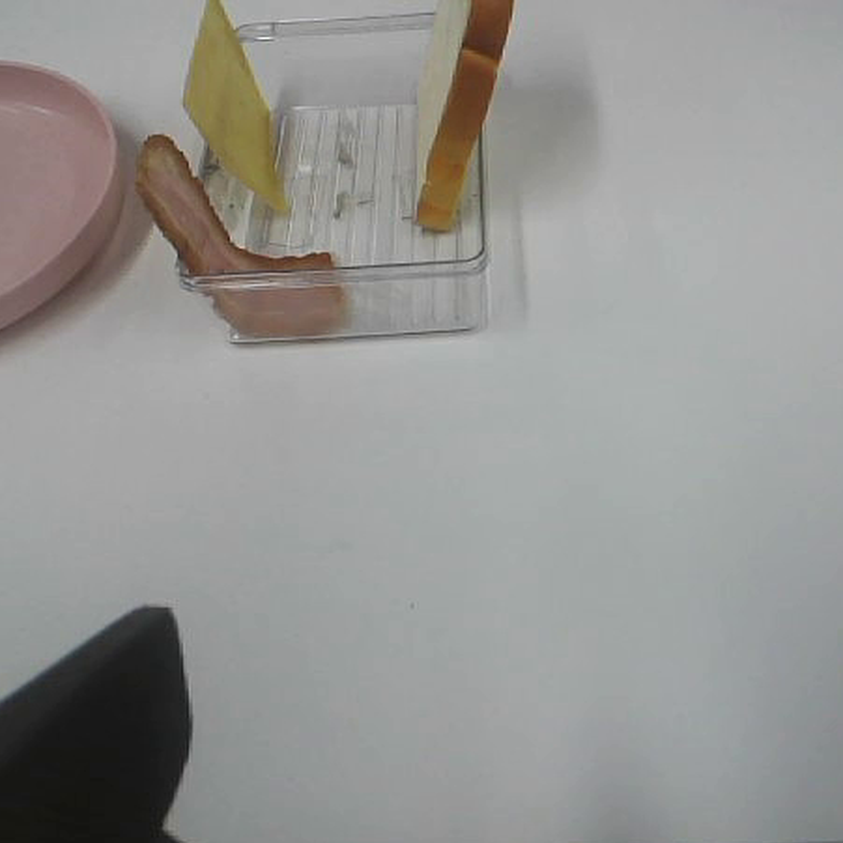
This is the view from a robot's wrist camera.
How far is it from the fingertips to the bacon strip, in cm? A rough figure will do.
33 centimetres.
